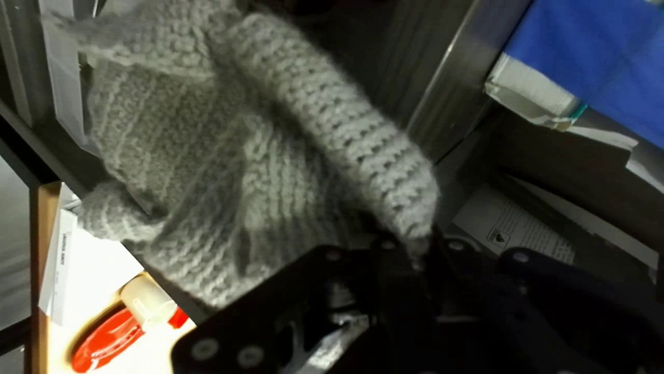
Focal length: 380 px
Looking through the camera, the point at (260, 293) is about 10.0 centimeters away.
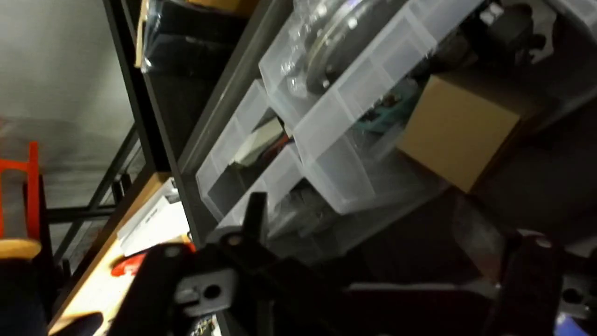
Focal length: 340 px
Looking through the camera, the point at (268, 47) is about 45.2 centimeters away.
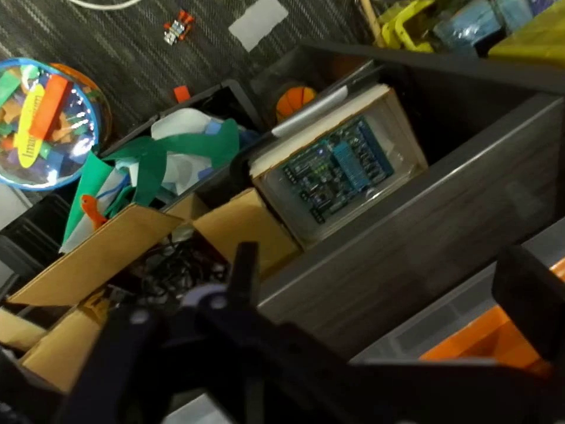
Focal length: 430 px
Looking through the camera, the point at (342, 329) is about 32.8 centimeters away.
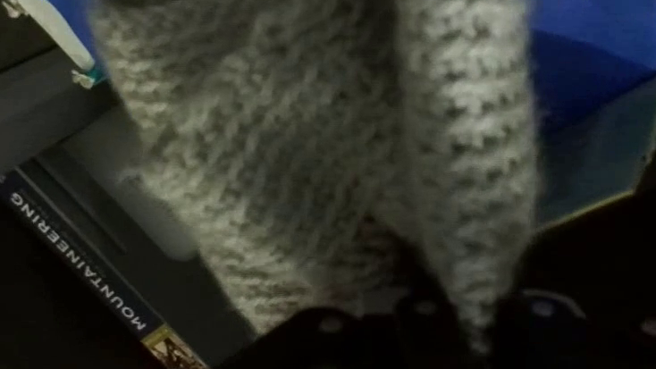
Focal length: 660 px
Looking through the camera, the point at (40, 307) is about 47.7 centimeters away.
